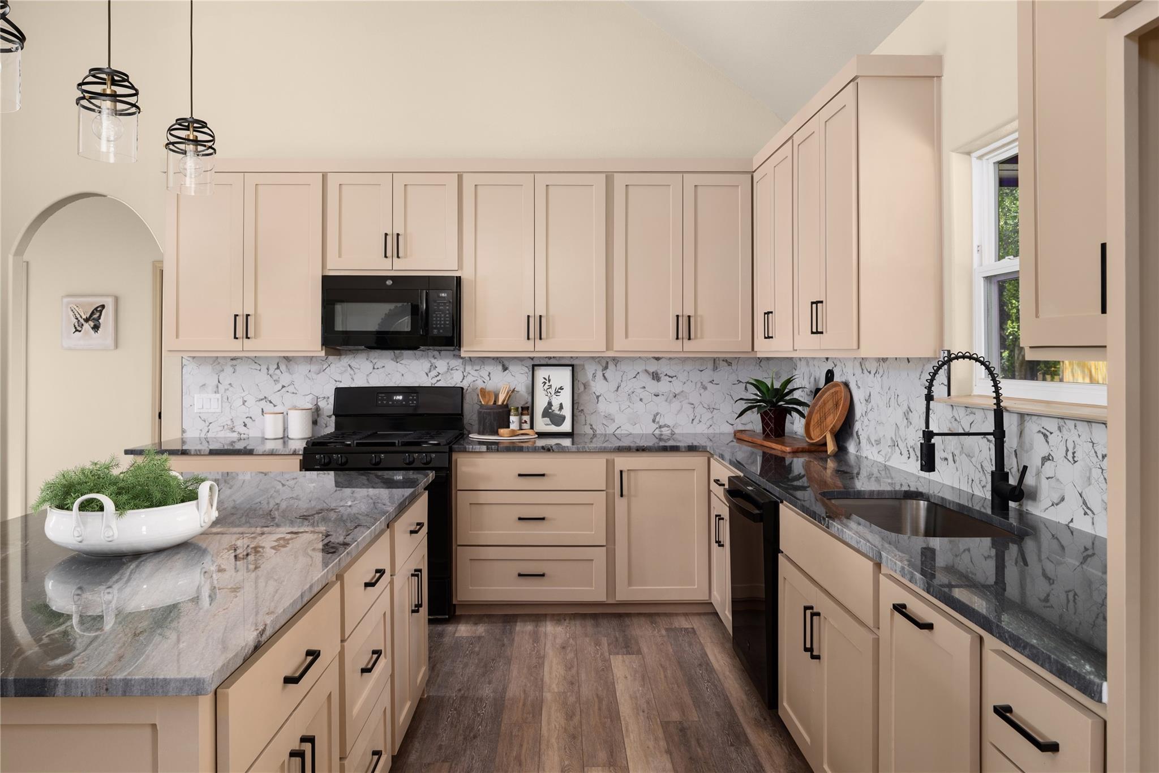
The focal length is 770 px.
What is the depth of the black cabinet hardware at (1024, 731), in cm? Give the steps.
Edge pixels: (994, 704), (1057, 753)
True span ≈ 12.8 cm
Span in pixels = √((1057 − 994)² + (753 − 704)²) = 80 px
Distance from the camera = focal length × true span / span in pixels = 770 × 12.8 / 80 = 123.2 cm
